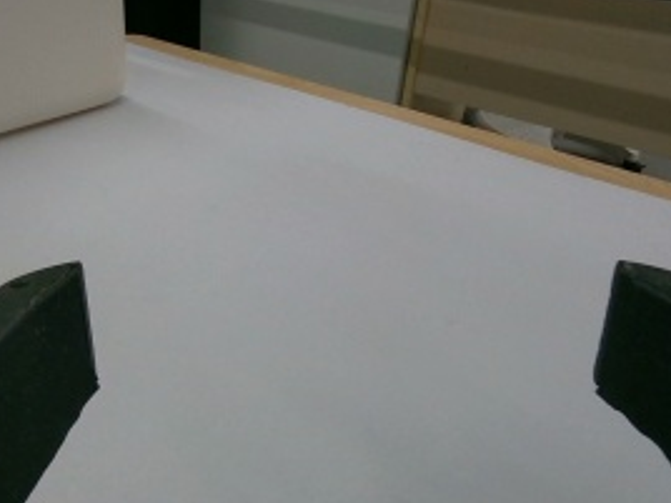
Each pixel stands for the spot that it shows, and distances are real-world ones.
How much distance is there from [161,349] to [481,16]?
4.577 feet

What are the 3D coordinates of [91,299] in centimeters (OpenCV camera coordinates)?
(-11.0, 2.1, 23.7)

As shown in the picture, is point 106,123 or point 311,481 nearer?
point 311,481

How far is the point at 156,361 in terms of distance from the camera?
21.1 centimetres

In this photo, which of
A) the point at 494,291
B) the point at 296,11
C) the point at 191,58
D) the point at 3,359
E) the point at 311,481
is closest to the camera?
the point at 3,359

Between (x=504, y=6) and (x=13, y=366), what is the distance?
4.873 ft

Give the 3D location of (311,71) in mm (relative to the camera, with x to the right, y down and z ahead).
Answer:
(-76, -553, 1662)

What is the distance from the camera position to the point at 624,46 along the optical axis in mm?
1257

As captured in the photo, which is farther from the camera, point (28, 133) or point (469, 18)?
point (469, 18)

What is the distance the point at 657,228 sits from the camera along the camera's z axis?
35.1cm

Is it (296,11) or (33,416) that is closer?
(33,416)

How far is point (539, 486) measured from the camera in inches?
7.30

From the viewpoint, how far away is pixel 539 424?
0.21 metres

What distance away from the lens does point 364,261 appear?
0.939ft

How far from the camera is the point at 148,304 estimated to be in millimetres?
238

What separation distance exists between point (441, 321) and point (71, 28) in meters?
0.33

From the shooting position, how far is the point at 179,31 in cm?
147.0

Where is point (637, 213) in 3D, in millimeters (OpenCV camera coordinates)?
(195, -25, 366)

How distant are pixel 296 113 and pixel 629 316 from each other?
1.298 feet

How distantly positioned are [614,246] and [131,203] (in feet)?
0.93

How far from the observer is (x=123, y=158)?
0.36 metres

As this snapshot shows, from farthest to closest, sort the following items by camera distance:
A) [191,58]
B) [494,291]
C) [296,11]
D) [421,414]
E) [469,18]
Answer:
[296,11] > [469,18] > [191,58] > [494,291] > [421,414]

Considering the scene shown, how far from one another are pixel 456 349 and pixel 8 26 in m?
0.34
